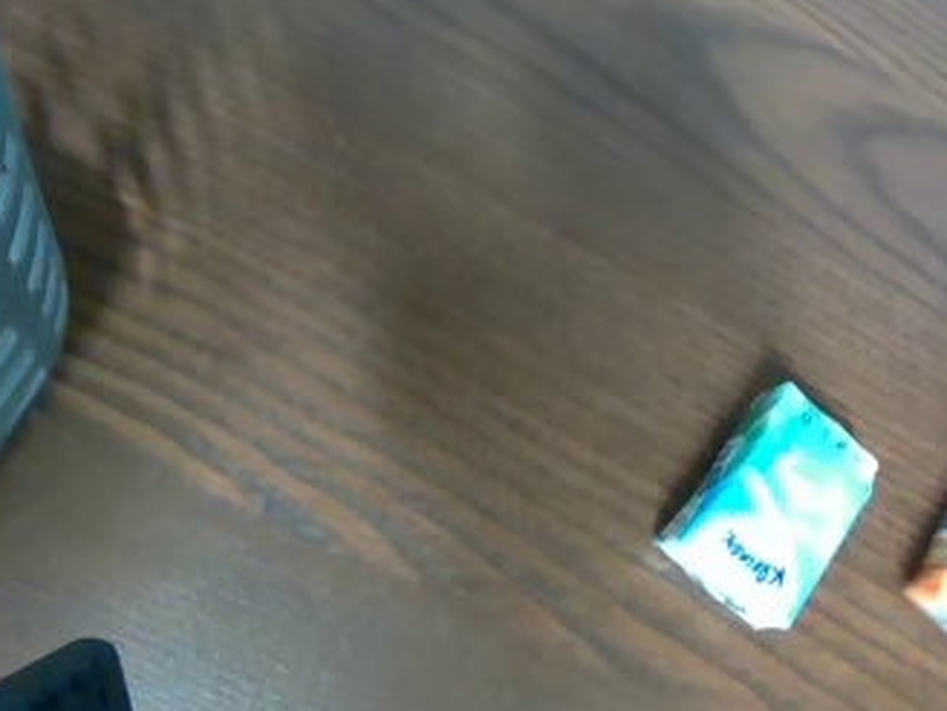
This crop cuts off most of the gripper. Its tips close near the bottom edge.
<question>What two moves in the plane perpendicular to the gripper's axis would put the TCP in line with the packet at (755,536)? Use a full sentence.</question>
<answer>In the gripper's own frame, pointing the fingers straight at the packet at (755,536) calls for a shift of 6.4 centimeters to the right and 12.6 centimeters down.</answer>
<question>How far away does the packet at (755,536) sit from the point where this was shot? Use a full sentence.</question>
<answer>As far as I can tell, the packet at (755,536) is 32.8 centimeters from the camera.</answer>
